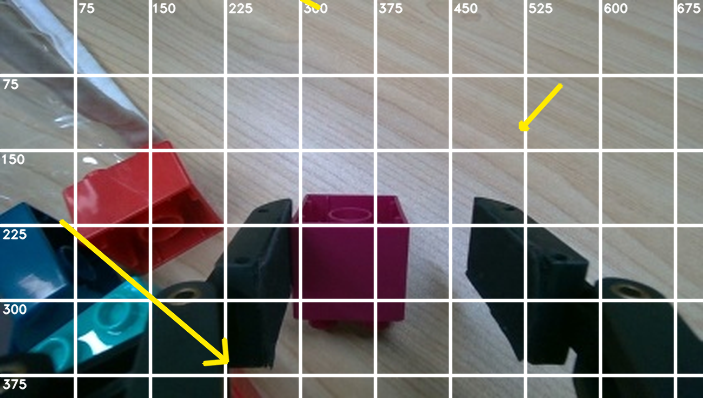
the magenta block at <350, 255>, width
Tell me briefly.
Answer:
1.0 inches wide.
